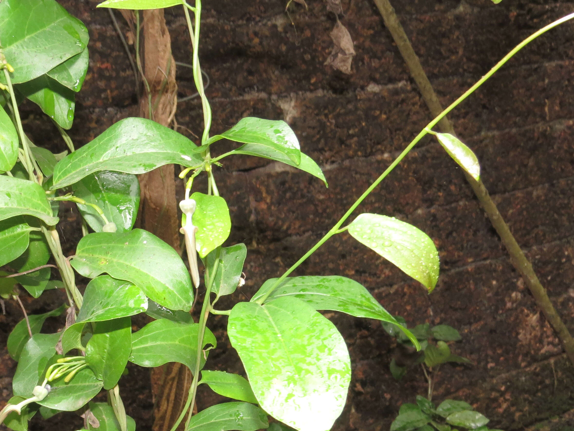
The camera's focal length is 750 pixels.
Physically, the glossy green leaf at column 330, row 297 is about 9.6 cm in length.
